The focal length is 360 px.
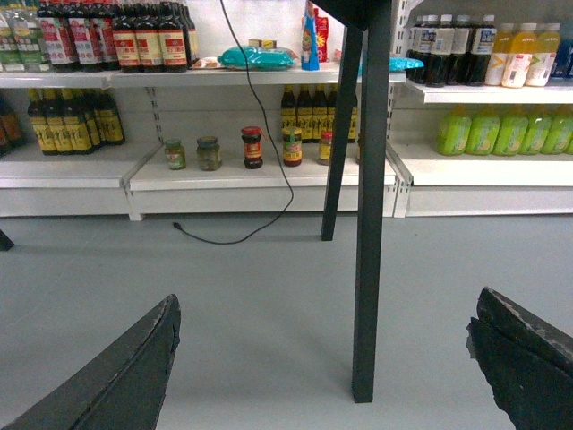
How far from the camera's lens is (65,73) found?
1.153 metres

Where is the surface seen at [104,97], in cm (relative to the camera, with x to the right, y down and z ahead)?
(-74.1, -49.3, 141.5)

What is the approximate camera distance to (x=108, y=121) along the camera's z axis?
1.442m

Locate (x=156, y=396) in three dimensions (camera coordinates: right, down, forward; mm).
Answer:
(-33, 42, 86)

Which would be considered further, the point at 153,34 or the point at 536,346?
the point at 153,34

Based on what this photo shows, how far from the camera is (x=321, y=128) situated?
1451 mm

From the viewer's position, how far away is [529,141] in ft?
4.421

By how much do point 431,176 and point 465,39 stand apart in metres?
0.454

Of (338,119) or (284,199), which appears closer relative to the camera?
(338,119)

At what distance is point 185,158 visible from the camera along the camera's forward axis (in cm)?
136.9

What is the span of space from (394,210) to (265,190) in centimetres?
47.4

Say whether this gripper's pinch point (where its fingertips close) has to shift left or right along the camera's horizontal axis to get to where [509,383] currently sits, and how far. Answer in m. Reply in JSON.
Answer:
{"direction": "right", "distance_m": 0.043}

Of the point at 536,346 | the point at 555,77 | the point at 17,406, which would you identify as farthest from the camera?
the point at 555,77

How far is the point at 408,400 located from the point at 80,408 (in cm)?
75.4

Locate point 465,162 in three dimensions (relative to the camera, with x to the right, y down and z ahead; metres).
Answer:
(0.632, -0.217, 1.311)

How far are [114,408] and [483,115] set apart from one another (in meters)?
1.498

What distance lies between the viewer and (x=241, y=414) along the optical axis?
0.686m

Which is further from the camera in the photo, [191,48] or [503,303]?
[191,48]

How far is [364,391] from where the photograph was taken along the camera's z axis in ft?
2.294

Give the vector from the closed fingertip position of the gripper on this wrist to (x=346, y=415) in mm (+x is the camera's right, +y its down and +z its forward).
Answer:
(94, 342, 574)

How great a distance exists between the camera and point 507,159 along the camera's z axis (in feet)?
4.392

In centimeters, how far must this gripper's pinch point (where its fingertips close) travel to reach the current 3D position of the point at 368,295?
58.2

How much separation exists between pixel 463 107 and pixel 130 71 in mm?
1156

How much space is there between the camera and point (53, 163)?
4.356ft

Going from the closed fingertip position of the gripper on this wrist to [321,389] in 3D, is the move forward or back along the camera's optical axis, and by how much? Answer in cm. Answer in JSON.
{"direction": "forward", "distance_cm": 62.3}

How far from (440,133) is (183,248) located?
40.49 inches

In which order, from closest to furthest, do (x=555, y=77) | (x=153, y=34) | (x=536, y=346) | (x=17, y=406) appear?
(x=536, y=346)
(x=17, y=406)
(x=153, y=34)
(x=555, y=77)
